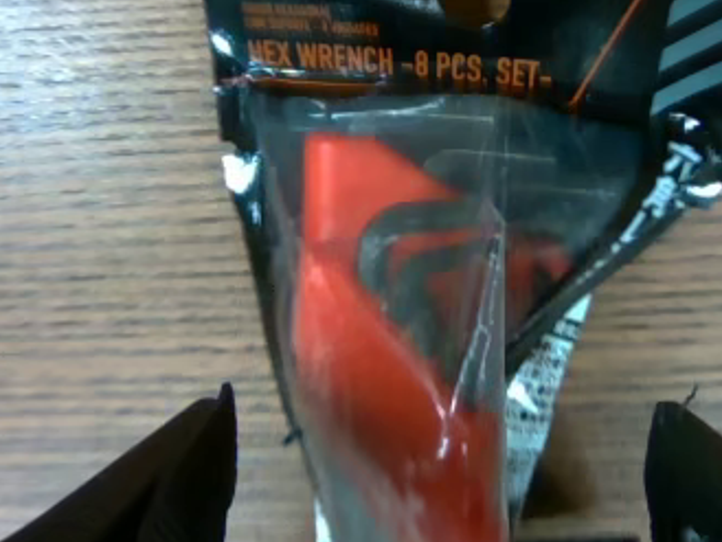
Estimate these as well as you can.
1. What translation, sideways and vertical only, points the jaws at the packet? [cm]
right: 0.8 centimeters, up: 4.4 centimeters
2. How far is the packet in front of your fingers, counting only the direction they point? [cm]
2.7 centimeters
